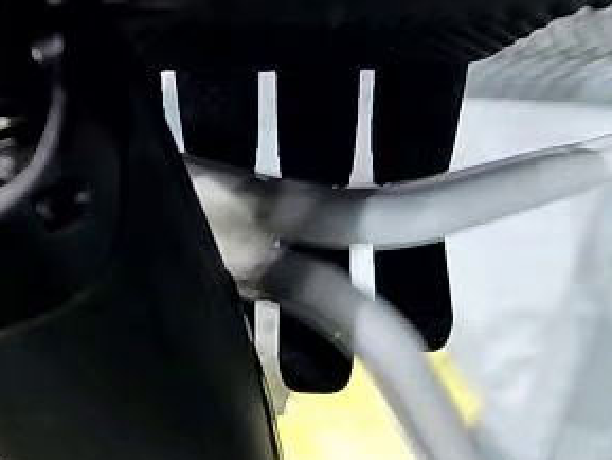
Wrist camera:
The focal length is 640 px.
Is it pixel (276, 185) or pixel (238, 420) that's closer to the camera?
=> pixel (238, 420)
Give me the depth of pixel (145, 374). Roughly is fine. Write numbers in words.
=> six centimetres
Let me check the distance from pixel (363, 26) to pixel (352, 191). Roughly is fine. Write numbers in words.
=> four centimetres
